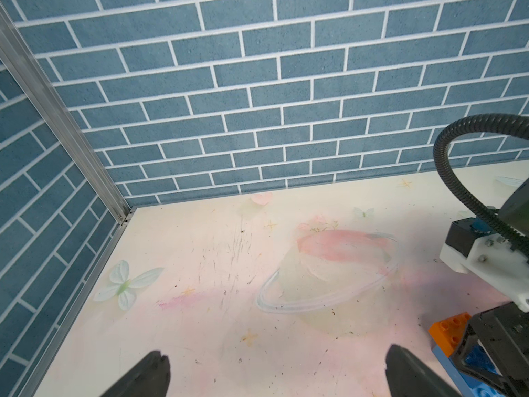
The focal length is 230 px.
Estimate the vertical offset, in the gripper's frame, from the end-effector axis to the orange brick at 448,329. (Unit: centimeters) down: 13.7cm
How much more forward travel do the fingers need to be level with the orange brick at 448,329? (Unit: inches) 4.9in
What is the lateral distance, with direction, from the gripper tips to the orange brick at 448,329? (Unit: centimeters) right: 19.9cm
